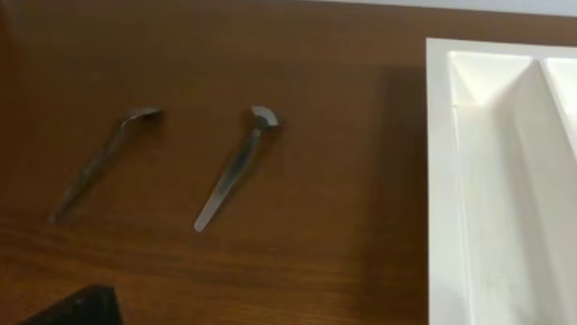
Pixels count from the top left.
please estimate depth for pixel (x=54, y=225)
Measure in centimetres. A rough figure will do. 35 cm
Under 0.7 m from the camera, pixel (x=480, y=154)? yes
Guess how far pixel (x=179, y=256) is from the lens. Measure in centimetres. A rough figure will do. 32 cm
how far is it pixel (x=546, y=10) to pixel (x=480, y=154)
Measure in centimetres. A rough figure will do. 29 cm
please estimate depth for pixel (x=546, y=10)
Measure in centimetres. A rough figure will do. 54 cm
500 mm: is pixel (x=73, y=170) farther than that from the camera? no
